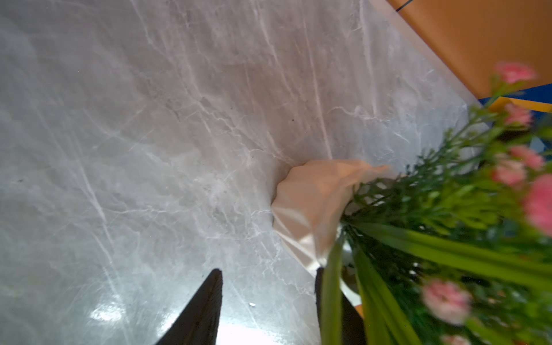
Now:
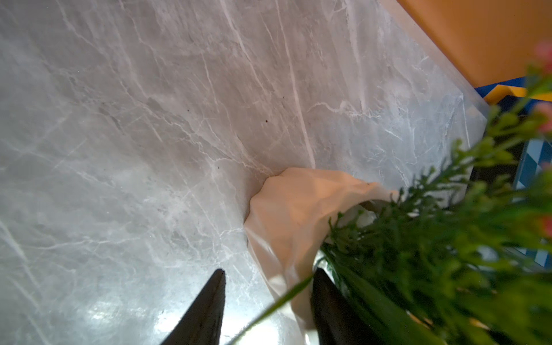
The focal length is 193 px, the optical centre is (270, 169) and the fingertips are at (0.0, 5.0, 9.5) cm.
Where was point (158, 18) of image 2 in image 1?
[212, 35]
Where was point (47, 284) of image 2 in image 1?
[118, 241]
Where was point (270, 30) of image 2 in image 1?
[299, 45]
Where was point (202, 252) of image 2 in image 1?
[236, 228]
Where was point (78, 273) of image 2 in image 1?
[141, 235]
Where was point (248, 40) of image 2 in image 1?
[281, 53]
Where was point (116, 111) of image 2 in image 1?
[178, 106]
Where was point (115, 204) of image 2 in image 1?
[172, 181]
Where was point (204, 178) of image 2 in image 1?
[241, 165]
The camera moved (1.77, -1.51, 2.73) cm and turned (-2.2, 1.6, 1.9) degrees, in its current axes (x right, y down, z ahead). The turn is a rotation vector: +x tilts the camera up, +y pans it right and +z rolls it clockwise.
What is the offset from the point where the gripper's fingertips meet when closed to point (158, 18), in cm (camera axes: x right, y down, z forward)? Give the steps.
Match in image 1: (212, 35)
Lens distortion: small
Without the rotation = (212, 35) rotated by (2.2, -1.6, -1.9) degrees = (200, 25)
Disparity in x = 200 - 158 = 42 px
Pixels from centre = 200 - 270 = -70 px
Depth = (focal length * move right - pixels from centre * move ahead) / disparity = (193 * 1.77 - (-70) * 2.73) / 42 = (341.61 - (-191.1)) / 42 = 532.71 / 42 = 12.7 cm
Right of the camera: about -7.4 cm
Down from the camera: about -9.3 cm
From the fingertips = (right, down, depth) - fingertips = (-7.4, -9.3, 12.7) - (0.0, 5.0, 9.5) = (-7.4, -14.3, 3.2) cm
Between the fingers? no
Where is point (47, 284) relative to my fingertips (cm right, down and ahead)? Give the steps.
Match in image 1: (118, 241)
Lens distortion: small
Without the rotation = (118, 241) rotated by (2.2, -1.6, -1.9) degrees = (114, 239)
Disparity in x = 114 - 47 = 67 px
Pixels from centre = 114 - 270 = -156 px
Depth = (focal length * move right - pixels from centre * move ahead) / disparity = (193 * 1.77 - (-156) * 2.73) / 67 = (341.61 - (-425.88)) / 67 = 767.49 / 67 = 11.5 cm
Right of the camera: about -13.3 cm
Down from the camera: about 6.4 cm
From the fingertips = (right, down, depth) - fingertips = (-13.3, 6.4, 11.5) - (0.0, 5.0, 9.5) = (-13.3, 1.4, 2.0) cm
Between the fingers? no
